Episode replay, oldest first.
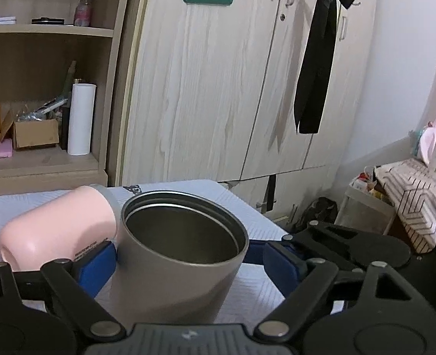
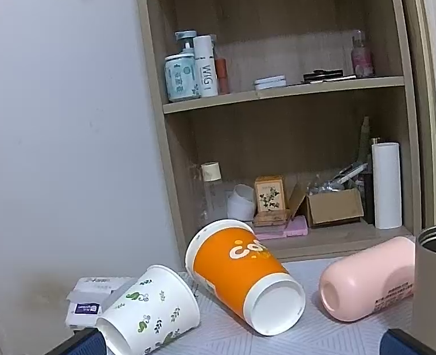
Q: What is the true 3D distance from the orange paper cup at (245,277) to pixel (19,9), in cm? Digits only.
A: 118.6
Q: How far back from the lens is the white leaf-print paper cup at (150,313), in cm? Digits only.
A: 36.2
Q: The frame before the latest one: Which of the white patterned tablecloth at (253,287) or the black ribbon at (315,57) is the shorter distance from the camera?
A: white patterned tablecloth
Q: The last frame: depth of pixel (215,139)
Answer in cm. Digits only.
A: 106.4
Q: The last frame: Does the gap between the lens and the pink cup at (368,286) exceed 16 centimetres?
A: Yes.
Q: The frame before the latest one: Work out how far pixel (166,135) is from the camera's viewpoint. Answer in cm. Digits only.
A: 64.3
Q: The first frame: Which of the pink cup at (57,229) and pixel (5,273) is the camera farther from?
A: pink cup at (57,229)
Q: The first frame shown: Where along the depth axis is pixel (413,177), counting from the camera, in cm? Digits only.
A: 56.9
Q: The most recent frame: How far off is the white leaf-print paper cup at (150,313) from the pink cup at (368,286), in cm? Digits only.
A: 19.8
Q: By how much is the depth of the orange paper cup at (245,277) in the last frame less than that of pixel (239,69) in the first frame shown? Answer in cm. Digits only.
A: 30.4
